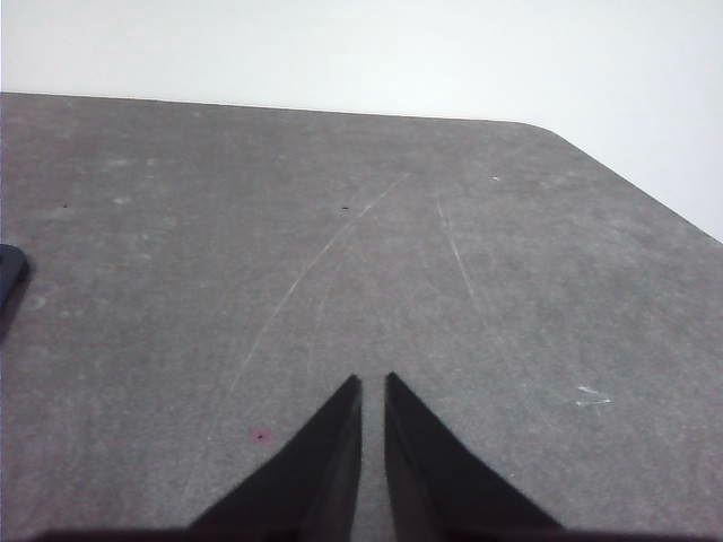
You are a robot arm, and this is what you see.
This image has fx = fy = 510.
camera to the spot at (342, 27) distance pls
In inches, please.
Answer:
Estimated at 25.4 inches.
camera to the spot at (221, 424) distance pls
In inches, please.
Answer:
Estimated at 10.0 inches.
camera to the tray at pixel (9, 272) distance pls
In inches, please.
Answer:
Estimated at 12.4 inches.
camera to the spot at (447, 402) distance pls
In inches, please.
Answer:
Estimated at 11.3 inches.
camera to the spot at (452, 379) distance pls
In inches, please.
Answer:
Estimated at 11.9 inches.
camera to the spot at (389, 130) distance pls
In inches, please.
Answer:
Estimated at 26.8 inches.
